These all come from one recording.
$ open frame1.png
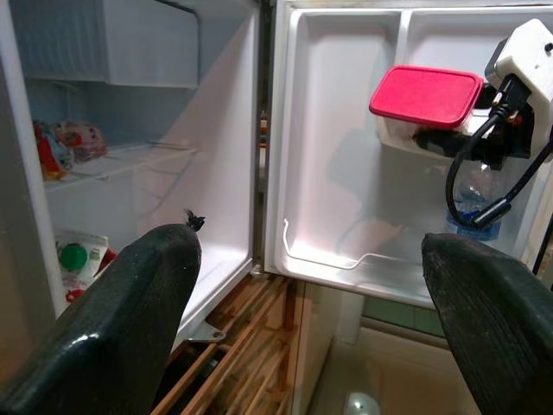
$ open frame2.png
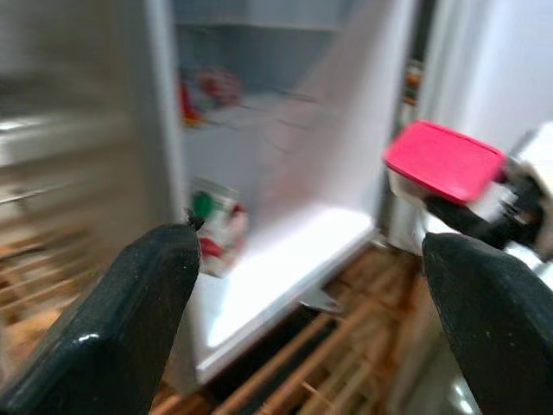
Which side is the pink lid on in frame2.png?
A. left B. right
B

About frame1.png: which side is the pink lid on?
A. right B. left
A

